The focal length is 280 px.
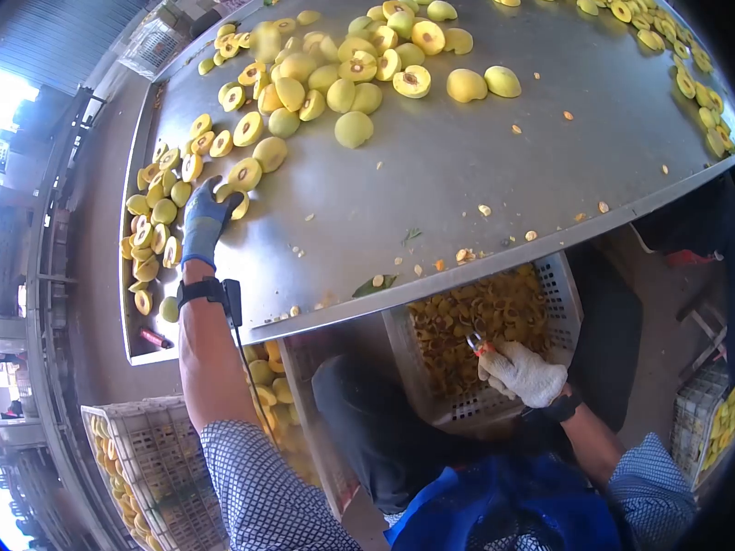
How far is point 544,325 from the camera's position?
22.51 inches

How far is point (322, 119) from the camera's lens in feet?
1.46

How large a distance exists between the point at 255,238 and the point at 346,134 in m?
0.23

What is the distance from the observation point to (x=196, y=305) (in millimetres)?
281

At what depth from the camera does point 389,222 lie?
15.15 inches

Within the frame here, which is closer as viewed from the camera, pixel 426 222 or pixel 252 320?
pixel 426 222

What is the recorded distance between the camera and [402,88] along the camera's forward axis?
1.231 feet

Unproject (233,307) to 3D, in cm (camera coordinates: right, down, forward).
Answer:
(-18.3, 4.5, 35.3)

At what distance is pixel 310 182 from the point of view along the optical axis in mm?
434

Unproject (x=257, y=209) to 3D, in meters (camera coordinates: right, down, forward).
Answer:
(-0.192, -0.118, 0.461)

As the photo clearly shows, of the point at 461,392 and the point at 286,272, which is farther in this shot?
the point at 461,392

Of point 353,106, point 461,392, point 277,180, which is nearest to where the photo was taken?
point 353,106

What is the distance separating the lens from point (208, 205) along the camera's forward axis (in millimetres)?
357

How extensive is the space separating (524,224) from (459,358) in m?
0.40

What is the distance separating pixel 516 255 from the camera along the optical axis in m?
0.28

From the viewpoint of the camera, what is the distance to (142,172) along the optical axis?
55.4 cm

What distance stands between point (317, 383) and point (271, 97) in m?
0.51

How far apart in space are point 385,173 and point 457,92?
185 mm

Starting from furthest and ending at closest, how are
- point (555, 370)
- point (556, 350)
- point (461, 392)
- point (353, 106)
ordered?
point (461, 392)
point (556, 350)
point (353, 106)
point (555, 370)

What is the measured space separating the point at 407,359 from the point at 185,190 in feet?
1.98

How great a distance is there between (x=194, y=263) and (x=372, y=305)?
0.757 feet

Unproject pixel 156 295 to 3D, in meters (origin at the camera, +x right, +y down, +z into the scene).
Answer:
(-0.516, 0.050, 0.548)
